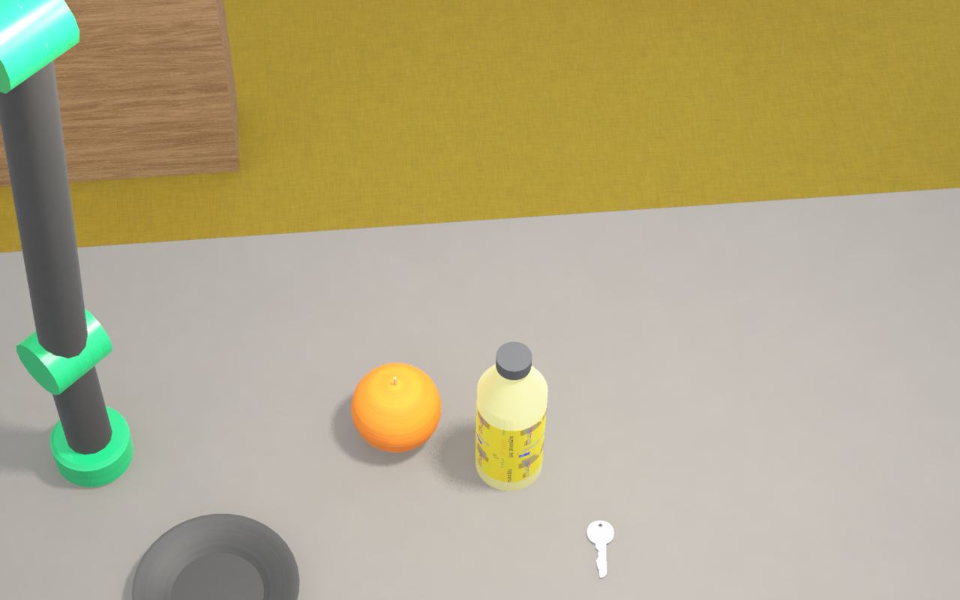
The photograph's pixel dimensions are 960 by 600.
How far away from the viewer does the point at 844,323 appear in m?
1.798

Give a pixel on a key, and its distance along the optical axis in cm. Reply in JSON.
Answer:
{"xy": [601, 542], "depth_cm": 165.1}

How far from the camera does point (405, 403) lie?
1.655 m

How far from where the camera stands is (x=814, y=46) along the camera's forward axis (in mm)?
3241

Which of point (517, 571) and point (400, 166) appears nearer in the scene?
point (517, 571)

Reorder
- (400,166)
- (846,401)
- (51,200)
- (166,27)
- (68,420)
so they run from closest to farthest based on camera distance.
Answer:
1. (51,200)
2. (68,420)
3. (846,401)
4. (166,27)
5. (400,166)

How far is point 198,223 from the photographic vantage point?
9.827 ft

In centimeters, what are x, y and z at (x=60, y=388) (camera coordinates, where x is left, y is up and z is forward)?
(34.1, -7.2, 154.4)

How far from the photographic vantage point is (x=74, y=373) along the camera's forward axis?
1.548 m

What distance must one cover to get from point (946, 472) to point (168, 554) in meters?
0.692

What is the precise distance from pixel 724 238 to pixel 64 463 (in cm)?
66.6

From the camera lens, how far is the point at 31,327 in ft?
5.849

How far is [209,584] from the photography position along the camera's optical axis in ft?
5.320

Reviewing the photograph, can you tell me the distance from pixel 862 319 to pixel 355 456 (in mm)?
499

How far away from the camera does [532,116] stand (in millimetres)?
3138

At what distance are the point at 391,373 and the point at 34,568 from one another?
0.350m

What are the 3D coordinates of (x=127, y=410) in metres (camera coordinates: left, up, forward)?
(0.321, -0.101, 1.729)

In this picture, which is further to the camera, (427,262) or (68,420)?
(427,262)
